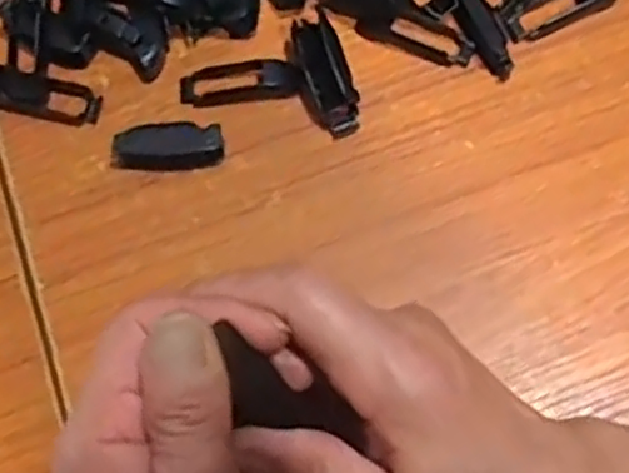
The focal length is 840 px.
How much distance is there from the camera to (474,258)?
1.221 ft

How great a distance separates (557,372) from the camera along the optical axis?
35.1cm

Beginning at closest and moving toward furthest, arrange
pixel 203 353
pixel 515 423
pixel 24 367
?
pixel 203 353, pixel 515 423, pixel 24 367

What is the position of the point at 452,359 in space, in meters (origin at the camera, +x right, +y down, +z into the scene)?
(0.041, 0.037, 0.254)

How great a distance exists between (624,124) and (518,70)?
0.180ft

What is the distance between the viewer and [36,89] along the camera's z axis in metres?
0.398

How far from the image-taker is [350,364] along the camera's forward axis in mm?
247

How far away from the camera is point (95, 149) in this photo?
0.392 m

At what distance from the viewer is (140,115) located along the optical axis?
0.397m

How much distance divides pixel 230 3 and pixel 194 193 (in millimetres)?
92

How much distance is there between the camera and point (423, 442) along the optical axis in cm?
24.3

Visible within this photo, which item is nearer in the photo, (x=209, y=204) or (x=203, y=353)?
(x=203, y=353)

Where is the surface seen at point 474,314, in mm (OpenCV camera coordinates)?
(70, 34, 367)

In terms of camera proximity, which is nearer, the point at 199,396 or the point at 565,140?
the point at 199,396

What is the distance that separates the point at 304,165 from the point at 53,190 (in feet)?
0.380

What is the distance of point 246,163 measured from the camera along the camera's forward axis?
38.9 centimetres

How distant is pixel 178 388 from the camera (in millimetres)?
231

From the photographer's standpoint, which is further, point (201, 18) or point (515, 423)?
point (201, 18)

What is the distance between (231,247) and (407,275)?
79 mm

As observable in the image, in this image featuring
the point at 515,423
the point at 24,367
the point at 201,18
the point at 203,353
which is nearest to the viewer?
the point at 203,353

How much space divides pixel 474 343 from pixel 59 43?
23.6 cm

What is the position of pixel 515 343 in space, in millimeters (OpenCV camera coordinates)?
(86, 45, 359)

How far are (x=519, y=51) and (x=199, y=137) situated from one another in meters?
0.159
